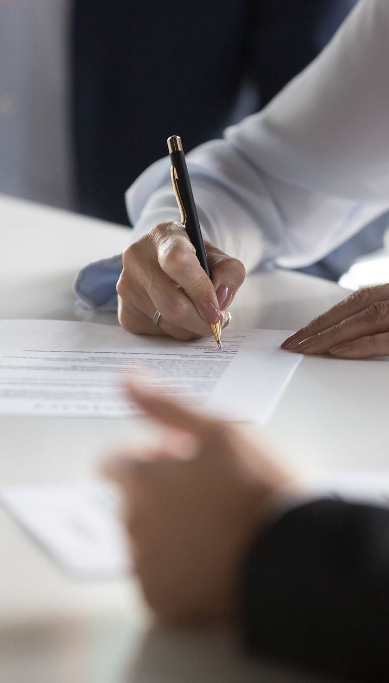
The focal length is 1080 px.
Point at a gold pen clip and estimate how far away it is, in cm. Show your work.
Pixel: (177, 193)
Edge pixels: (171, 166), (184, 224)
Span in pixels = √((184 - 171)² + (224 - 166)²) = 59 px
Actual span ≈ 3.7 cm
Distance from the camera = focal length × actual span / span in pixels = 1080 × 3.7 / 59 = 67.7 cm
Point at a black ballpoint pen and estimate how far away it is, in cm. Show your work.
Pixel: (187, 211)
Edge pixels: (171, 135), (220, 346)
Span in pixels = √((220 - 171)² + (346 - 135)²) = 217 px
Actual span ≈ 13.3 cm
Distance from the camera = focal length × actual span / span in pixels = 1080 × 13.3 / 217 = 66.2 cm
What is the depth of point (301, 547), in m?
0.390
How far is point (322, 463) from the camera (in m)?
0.486
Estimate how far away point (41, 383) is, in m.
0.563
